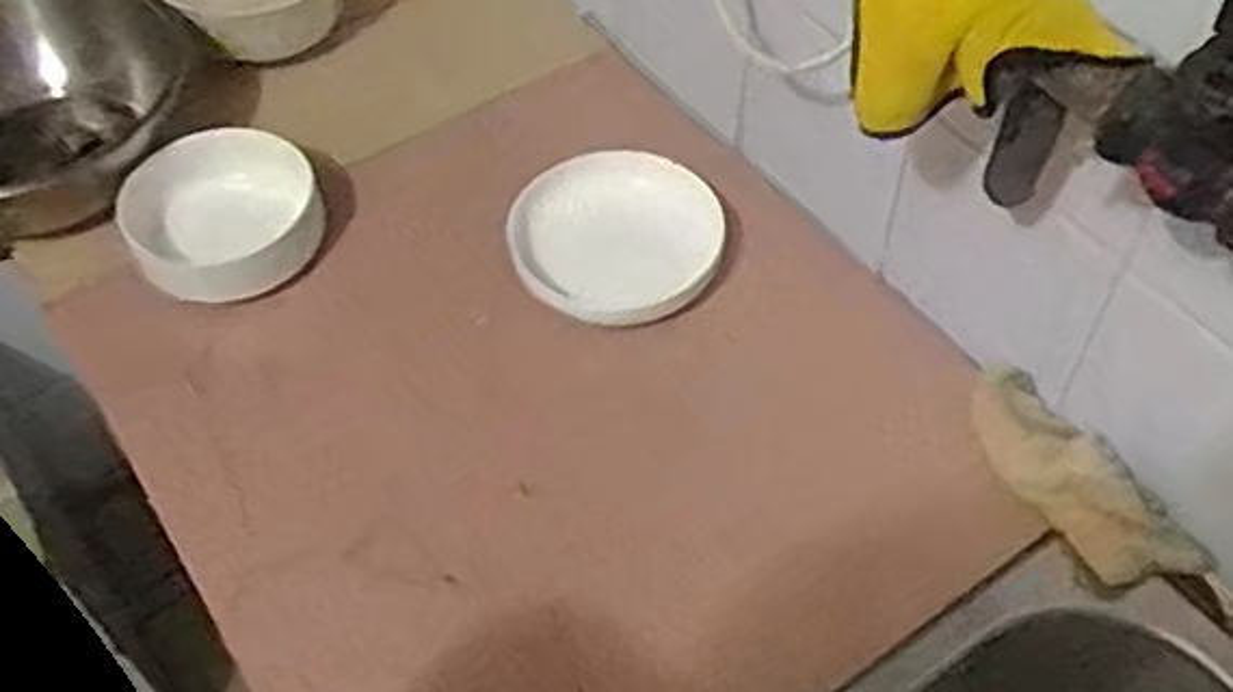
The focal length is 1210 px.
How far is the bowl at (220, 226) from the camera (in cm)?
80.6
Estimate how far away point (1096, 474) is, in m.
0.67
